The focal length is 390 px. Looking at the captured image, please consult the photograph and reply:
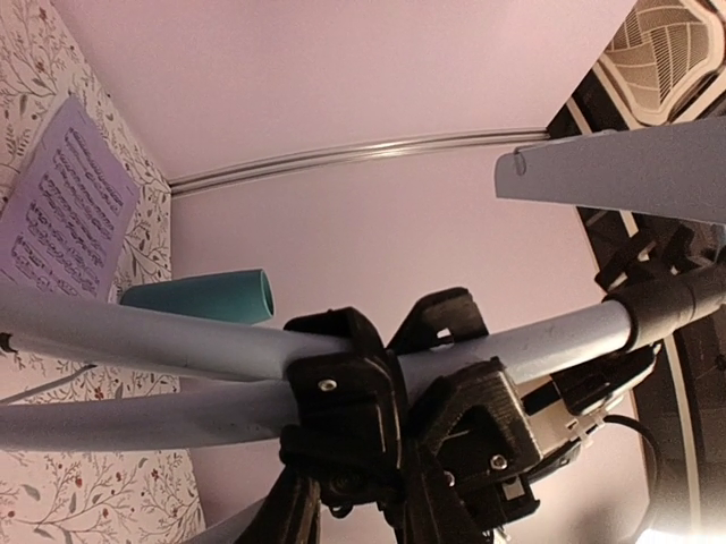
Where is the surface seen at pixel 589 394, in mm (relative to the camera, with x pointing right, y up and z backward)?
(102, -57, -145)

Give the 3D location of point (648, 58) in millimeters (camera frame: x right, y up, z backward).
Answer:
(1413, 1020, -1338)

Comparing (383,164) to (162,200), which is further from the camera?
(383,164)

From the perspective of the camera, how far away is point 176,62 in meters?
0.50

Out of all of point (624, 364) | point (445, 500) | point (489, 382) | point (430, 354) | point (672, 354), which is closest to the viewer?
point (445, 500)

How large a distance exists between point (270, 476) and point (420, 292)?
0.46 meters

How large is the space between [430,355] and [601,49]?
2.819 ft

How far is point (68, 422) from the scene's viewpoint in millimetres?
96

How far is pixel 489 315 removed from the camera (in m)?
0.75

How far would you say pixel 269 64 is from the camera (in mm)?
560

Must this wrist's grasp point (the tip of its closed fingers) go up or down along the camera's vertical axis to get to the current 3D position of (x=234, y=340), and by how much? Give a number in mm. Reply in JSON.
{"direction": "up", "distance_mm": 35}

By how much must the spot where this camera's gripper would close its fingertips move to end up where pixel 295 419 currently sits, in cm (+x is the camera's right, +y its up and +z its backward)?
(-1.8, 0.8, -0.9)

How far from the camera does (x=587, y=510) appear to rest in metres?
0.62

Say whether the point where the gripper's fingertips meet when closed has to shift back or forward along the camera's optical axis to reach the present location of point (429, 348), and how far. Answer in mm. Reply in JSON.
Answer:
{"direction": "forward", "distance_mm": 23}

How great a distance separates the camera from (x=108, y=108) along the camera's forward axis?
490mm

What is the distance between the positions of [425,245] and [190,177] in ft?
1.77

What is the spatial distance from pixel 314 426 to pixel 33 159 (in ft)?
1.41

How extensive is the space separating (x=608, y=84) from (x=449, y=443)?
225.0 centimetres

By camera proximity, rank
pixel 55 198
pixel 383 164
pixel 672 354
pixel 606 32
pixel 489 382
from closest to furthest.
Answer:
1. pixel 489 382
2. pixel 55 198
3. pixel 606 32
4. pixel 383 164
5. pixel 672 354

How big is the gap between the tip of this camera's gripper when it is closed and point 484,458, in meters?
0.06

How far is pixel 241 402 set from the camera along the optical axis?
0.10 meters

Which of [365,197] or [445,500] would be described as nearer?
[445,500]

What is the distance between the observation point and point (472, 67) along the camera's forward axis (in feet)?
2.14

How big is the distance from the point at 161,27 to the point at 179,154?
31.6cm

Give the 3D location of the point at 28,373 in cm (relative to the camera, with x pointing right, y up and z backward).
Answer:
(-30.7, -9.9, -25.9)

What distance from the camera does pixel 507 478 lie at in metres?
0.14

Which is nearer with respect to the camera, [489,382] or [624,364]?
[489,382]
